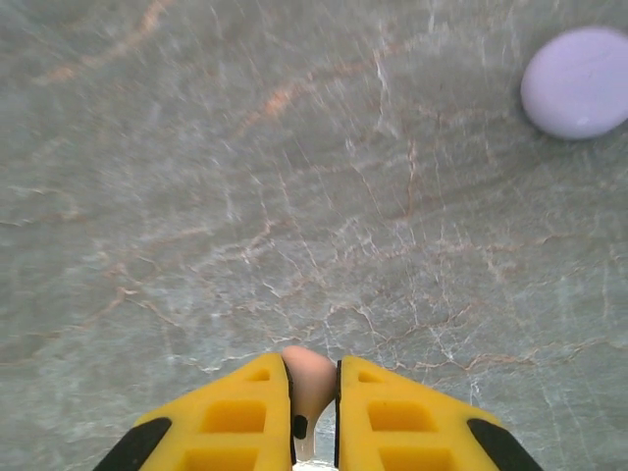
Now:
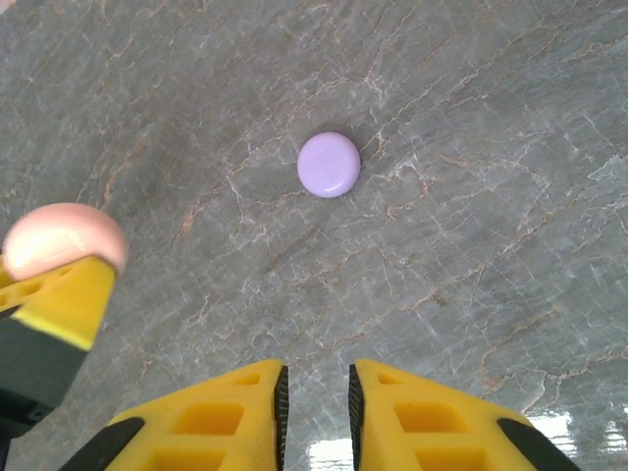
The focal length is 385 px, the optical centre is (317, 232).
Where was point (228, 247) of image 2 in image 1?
[337, 159]
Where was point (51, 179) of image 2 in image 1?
out of view
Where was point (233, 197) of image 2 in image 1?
[374, 87]
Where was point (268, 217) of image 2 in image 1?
[427, 135]
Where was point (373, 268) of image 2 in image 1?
[586, 268]
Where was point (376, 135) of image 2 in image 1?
out of view
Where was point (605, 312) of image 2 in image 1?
out of view
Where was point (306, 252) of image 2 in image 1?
[476, 208]
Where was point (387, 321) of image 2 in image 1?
[581, 356]
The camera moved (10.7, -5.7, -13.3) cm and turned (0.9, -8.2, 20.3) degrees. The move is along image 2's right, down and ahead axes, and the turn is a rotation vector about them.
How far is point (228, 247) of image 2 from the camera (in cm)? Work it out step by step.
Same point in image 1: (337, 159)
Lens distortion: small
Corrected for the turn = (337, 159) rotated by (-0.9, 8.2, -20.3) degrees = (366, 152)
Shift in x = 366 - 228 = 138 px
Pixels from centre = 366 - 317 = 49 px
Depth = (focal length * move right - pixels from centre * move ahead) / shift = (385 * 10.7 - 49 * (-13.3)) / 138 = (4119.5 - (-651.7)) / 138 = 4771.2 / 138 = 34.6 cm
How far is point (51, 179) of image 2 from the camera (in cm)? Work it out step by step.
Same point in image 1: out of view, so can't triangulate
Depth ≈ 44.0 cm
